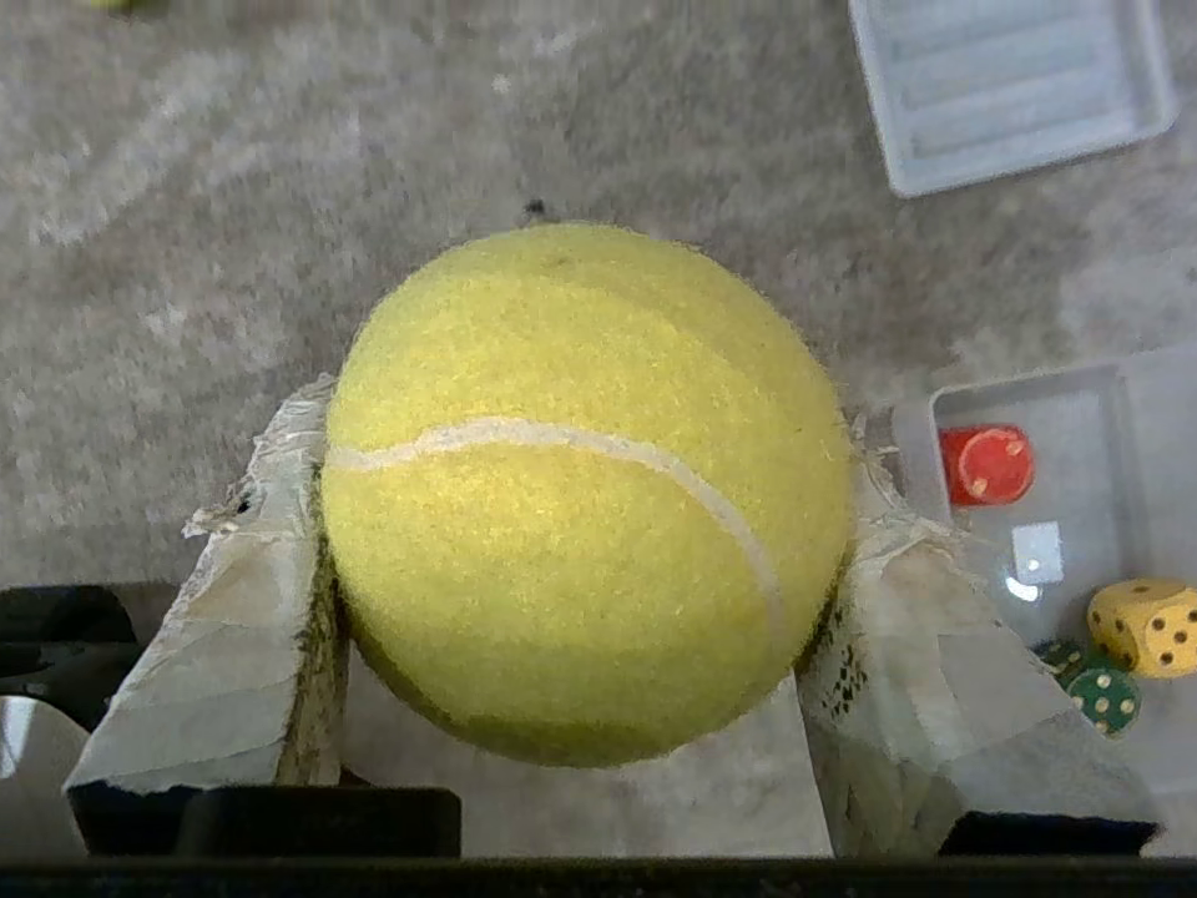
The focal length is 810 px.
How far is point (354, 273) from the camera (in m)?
0.573
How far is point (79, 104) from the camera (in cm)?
58.0
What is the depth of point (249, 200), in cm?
57.5
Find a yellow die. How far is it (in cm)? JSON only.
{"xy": [1152, 615], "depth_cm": 49.8}
